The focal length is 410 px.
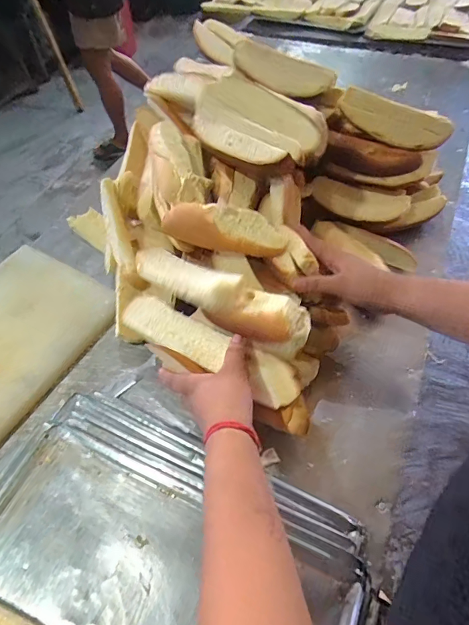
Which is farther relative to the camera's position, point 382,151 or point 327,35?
point 327,35

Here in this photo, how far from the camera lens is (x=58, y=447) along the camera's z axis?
41.5 cm

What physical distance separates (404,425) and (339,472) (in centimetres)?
9.6

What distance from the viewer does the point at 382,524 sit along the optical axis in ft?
1.307

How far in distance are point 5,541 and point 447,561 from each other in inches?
14.55

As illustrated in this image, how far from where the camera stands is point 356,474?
1.410 feet

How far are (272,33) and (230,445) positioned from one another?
1148mm

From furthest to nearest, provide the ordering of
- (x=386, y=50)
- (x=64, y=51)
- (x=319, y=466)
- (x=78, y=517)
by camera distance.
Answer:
(x=64, y=51) > (x=386, y=50) > (x=319, y=466) > (x=78, y=517)

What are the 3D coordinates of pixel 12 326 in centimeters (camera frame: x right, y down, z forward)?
(-29.8, 1.8, 54.4)

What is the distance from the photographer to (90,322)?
21.57 inches

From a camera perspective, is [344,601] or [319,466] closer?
[344,601]

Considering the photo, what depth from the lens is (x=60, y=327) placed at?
537 millimetres

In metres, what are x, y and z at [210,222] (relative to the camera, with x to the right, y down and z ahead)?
(-0.027, -0.100, 0.449)

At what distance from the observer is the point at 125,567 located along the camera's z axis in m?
0.354

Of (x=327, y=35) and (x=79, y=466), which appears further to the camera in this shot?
(x=327, y=35)

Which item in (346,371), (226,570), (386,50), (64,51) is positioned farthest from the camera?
(64,51)

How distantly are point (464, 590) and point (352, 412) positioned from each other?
30.4 cm

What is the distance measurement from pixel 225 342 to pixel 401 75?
0.864m

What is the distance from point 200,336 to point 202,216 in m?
0.135

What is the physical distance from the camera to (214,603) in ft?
0.751

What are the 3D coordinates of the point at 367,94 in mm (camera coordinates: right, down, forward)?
(175, -287, 533)

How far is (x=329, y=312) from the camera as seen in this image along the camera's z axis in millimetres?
484

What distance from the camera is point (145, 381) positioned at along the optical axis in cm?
50.9
